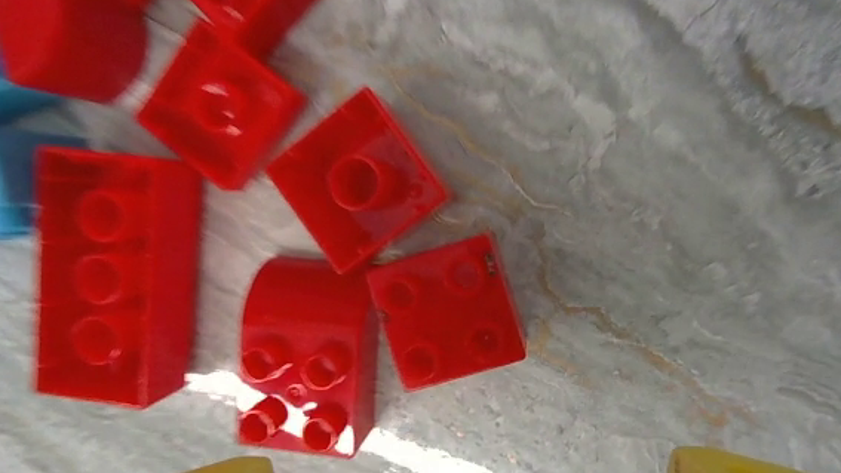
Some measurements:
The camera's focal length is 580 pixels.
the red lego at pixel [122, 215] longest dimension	6.3 centimeters
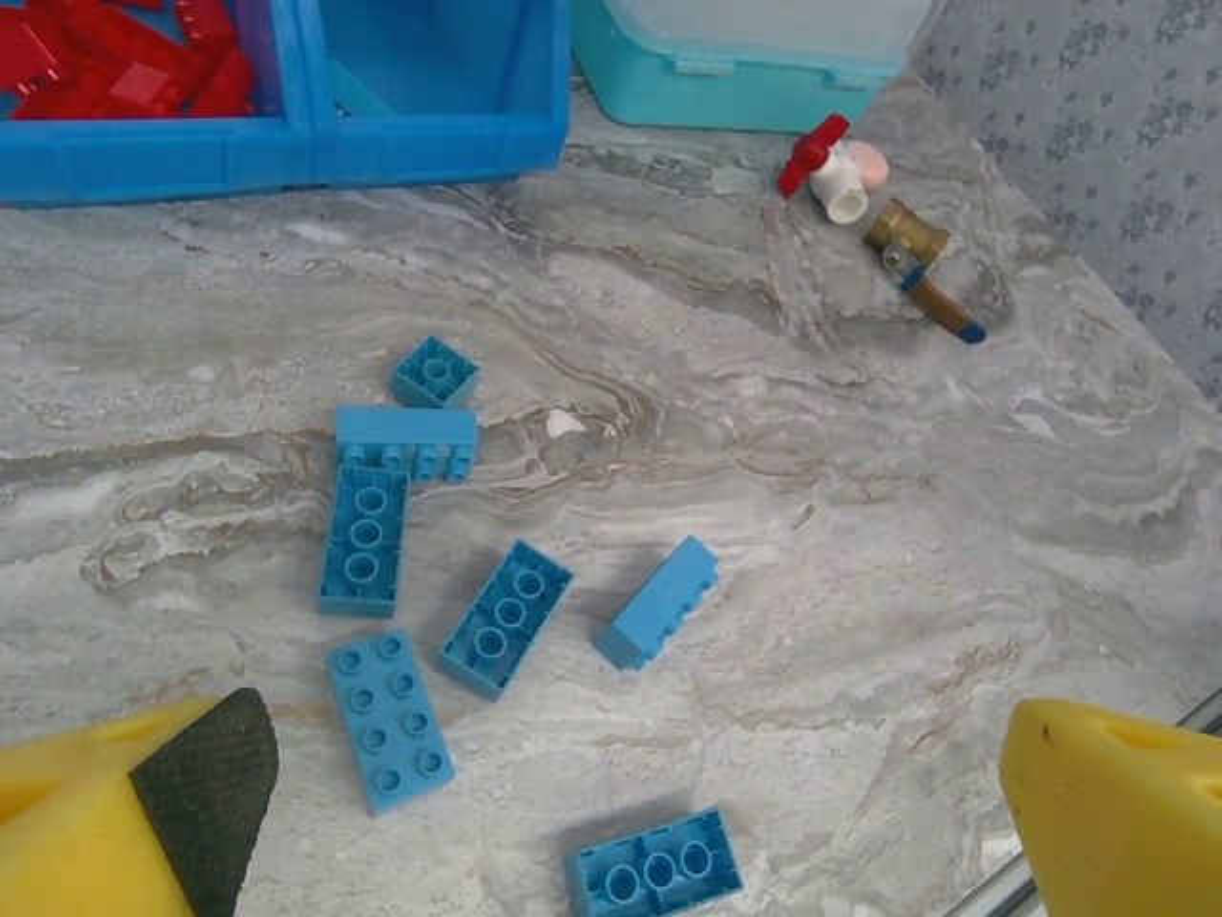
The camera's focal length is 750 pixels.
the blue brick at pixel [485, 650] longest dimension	6.6 centimeters
